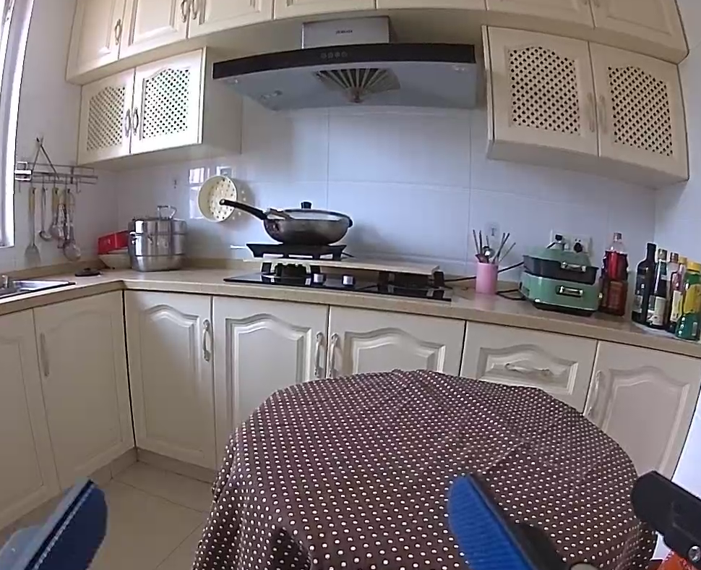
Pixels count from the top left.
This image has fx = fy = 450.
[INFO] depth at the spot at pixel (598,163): 1.4 m
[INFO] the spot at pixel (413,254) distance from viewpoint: 1.8 m
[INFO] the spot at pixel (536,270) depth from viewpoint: 1.3 m
